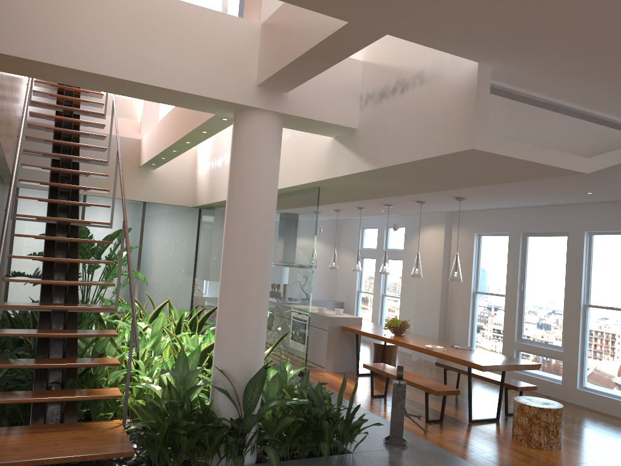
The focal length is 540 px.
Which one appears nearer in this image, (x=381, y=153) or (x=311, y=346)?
(x=381, y=153)

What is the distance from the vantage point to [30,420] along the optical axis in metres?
3.29

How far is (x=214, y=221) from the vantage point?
22.9 ft

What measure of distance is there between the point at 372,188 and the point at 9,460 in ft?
9.83

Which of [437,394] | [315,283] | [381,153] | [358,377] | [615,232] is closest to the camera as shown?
[381,153]

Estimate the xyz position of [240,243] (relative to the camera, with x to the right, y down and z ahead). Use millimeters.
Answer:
(-438, 63, 3360)

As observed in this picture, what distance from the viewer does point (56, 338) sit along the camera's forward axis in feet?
12.1

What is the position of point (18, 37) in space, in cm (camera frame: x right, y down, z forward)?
(-150, -101, 277)

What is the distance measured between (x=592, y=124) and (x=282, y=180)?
8.09 feet

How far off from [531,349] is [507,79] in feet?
19.8

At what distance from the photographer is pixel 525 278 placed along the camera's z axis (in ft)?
27.0

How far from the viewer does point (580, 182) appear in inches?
189

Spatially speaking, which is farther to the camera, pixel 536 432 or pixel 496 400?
pixel 496 400

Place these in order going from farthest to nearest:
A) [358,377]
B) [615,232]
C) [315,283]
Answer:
1. [315,283]
2. [358,377]
3. [615,232]

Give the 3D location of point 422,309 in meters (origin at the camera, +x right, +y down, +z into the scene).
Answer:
(2.08, 1.42, 10.02)

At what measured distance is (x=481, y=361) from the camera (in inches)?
228

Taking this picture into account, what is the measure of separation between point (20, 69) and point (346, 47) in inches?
70.9

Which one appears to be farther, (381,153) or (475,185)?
(475,185)

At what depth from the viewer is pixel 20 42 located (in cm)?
277

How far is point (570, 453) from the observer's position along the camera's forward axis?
5.15 meters

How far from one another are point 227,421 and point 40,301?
6.04 ft

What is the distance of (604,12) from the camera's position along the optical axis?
2.11 m

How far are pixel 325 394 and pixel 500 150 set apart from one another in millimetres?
2356
